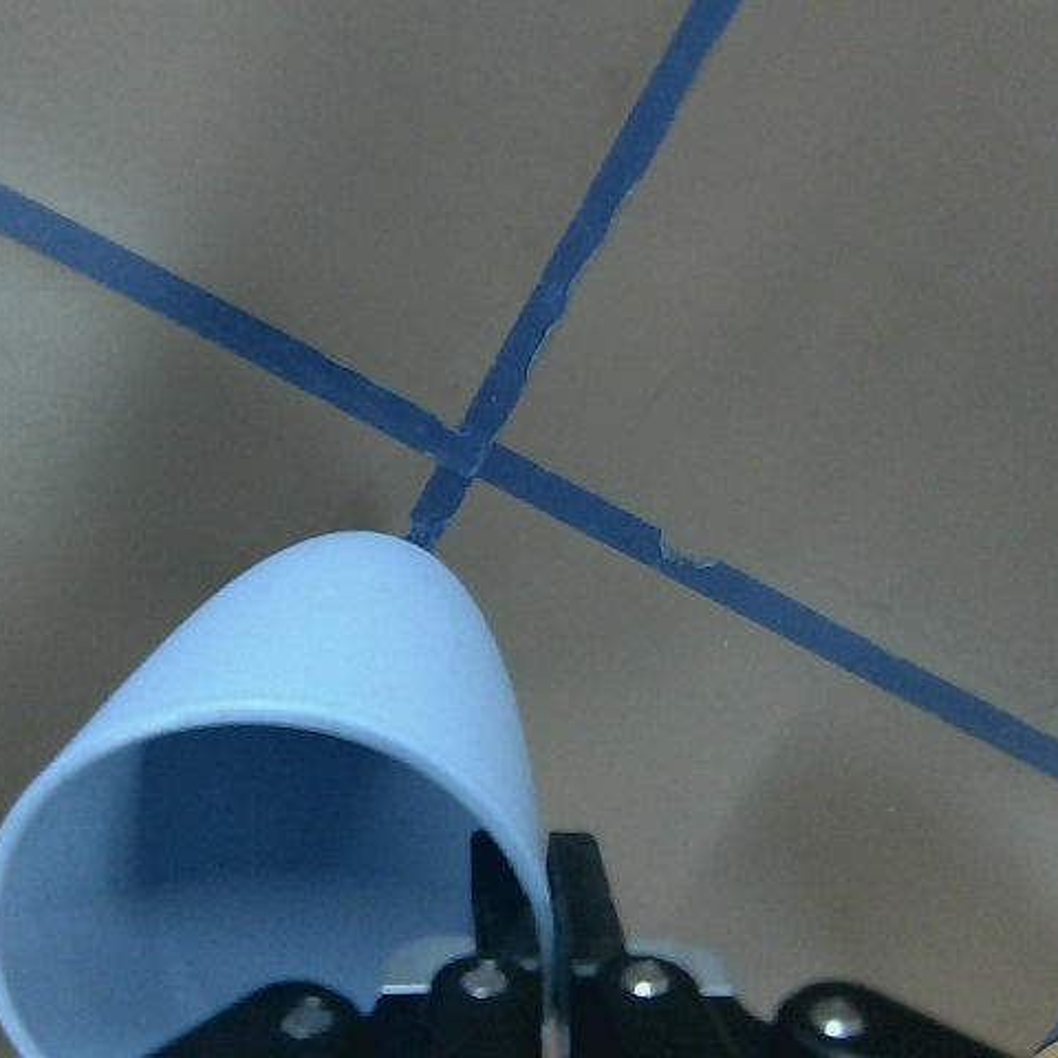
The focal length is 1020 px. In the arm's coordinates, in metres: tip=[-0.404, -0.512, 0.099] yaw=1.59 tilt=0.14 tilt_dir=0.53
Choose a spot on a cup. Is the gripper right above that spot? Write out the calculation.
Cup: pixel (256, 821)
Going straight down, the gripper lands at: (469, 662)
Gap right in the picture ≈ -0.047 m
Gap up in the picture ≈ -0.005 m
Picture right, in the arm's axes = (cos(yaw), sin(yaw)) = (cos(1.59), sin(1.59)) = (-0.019, 1.000)
Picture up, in the arm's axes = (-sin(yaw), cos(yaw)) = (-1.000, -0.019)
Move = gap right × picture right + gap up × picture up = -0.047 × (-0.019, 1.000) + (-0.005) × (-1.000, -0.019) = (0.006, -0.047) m
Goal = tip + move = (-0.404, -0.512) + (0.006, -0.047) = (-0.398, -0.559) m
Distance to move = √(0.006² + (-0.047)²) = 0.047 m
Lined up (within 0.02 m)? 0.047 ≥ 0.02, so no
